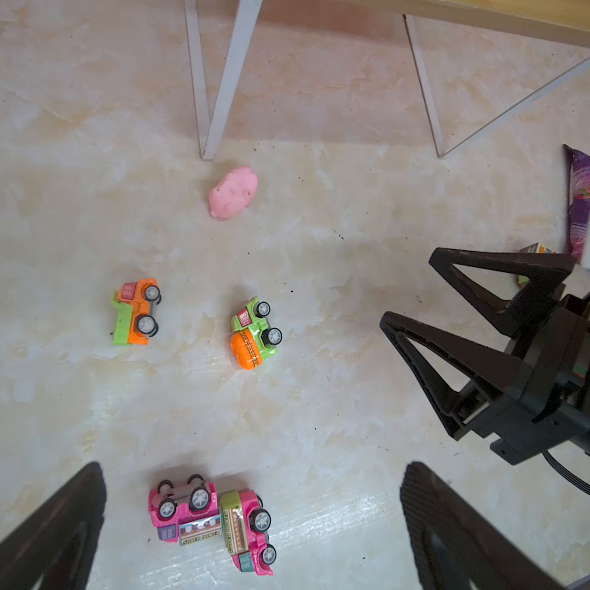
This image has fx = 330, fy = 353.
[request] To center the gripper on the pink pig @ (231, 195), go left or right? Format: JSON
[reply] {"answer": "left"}
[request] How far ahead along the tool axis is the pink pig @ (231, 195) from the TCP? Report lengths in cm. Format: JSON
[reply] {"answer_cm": 22.4}
